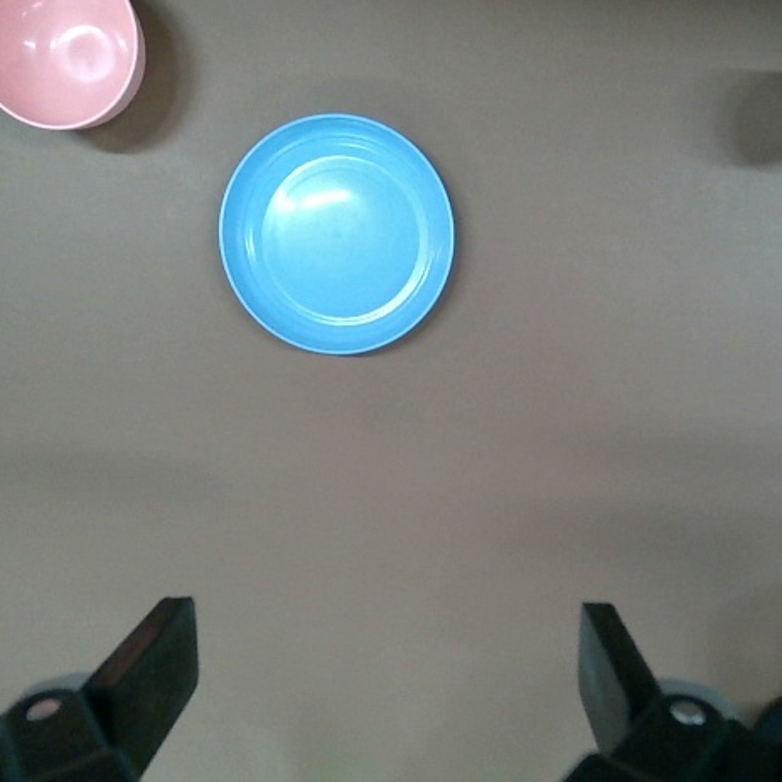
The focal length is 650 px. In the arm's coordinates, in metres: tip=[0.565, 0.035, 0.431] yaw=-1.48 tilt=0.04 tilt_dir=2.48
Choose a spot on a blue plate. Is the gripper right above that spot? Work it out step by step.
Blue plate: at (337, 238)
Where the gripper would land: (432, 378)
Offset right in the image: about -0.080 m
Offset up in the image: about 0.124 m
Image right, in the arm's axes = (cos(yaw), sin(yaw)) = (cos(-1.48), sin(-1.48)) = (0.091, -0.996)
Image up, in the arm's axes = (-sin(yaw), cos(yaw)) = (0.996, 0.091)
Move = offset right * image right + offset up * image up = -0.080 * (0.091, -0.996) + 0.124 * (0.996, 0.091) = (0.116, 0.091) m
Goal = tip + move = (0.565, 0.035) + (0.116, 0.091) = (0.681, 0.126) m
Length of the move = sqrt(0.116^2 + 0.091^2) = 0.147 m
Lined up (within 0.02 m)? 0.147 >= 0.02, so no
